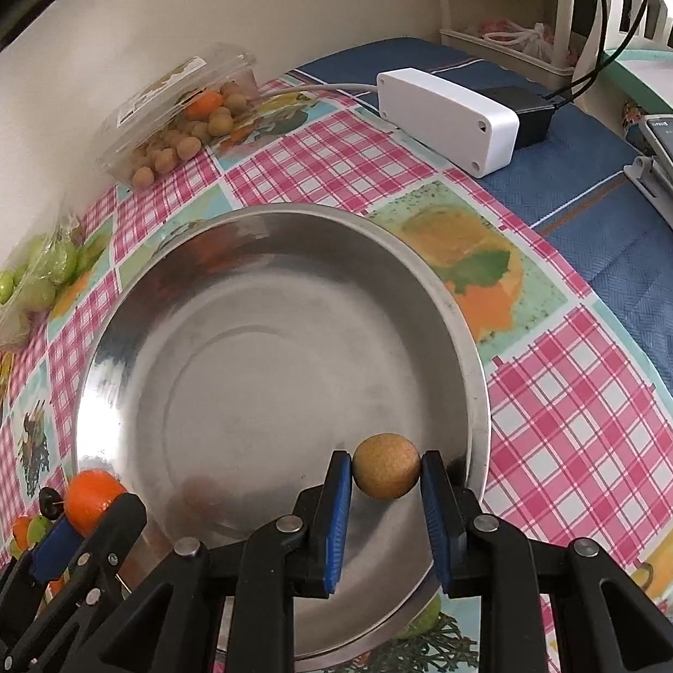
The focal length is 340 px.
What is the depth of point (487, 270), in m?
0.16
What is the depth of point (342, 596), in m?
0.12
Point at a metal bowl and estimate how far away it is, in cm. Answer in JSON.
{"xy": [279, 336], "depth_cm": 17.0}
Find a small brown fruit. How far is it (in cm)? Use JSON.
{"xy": [385, 459], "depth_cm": 11.1}
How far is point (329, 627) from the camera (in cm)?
10.8
